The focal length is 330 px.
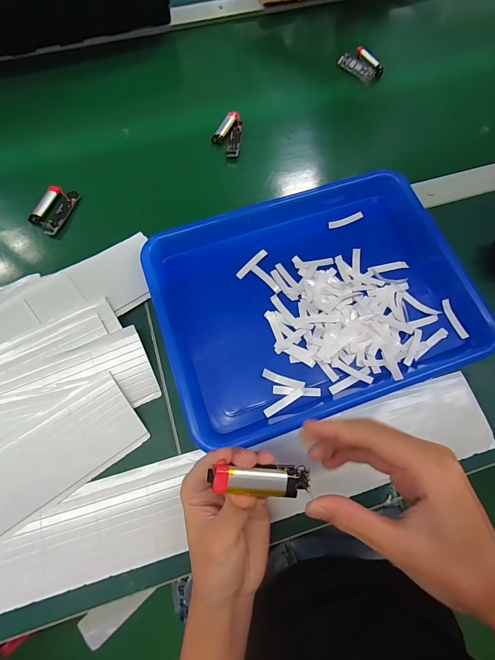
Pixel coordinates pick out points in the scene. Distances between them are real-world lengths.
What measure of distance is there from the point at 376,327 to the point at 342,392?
0.257ft

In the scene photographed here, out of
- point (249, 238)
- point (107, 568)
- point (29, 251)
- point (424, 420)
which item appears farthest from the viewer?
point (29, 251)

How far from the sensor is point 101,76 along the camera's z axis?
2.012ft

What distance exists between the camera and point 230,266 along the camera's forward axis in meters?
0.385

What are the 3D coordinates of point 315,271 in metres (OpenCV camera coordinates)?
(0.079, -0.067, 0.376)

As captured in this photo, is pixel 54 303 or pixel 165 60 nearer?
pixel 54 303

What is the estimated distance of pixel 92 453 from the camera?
12.36 inches

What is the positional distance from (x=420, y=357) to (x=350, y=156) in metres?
0.582

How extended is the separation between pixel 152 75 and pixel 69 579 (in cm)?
77.1

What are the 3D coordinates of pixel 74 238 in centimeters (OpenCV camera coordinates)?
(-49.0, -25.9, 92.5)

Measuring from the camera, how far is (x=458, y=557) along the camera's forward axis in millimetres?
188

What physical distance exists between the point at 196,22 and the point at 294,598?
35.72 inches

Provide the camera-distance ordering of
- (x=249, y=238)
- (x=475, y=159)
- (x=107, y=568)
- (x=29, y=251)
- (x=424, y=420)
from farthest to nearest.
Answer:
1. (x=29, y=251)
2. (x=475, y=159)
3. (x=249, y=238)
4. (x=424, y=420)
5. (x=107, y=568)

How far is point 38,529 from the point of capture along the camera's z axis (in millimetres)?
297

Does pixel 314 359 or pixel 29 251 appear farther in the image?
pixel 29 251

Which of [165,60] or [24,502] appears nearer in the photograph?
[24,502]

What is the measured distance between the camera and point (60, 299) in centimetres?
35.0

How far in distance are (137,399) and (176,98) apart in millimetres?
616

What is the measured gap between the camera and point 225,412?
334 millimetres

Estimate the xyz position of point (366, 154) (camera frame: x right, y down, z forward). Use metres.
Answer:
(0.262, -0.385, 0.718)

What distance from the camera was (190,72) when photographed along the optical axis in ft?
2.038

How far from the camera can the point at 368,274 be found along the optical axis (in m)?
0.379

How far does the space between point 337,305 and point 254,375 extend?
121mm
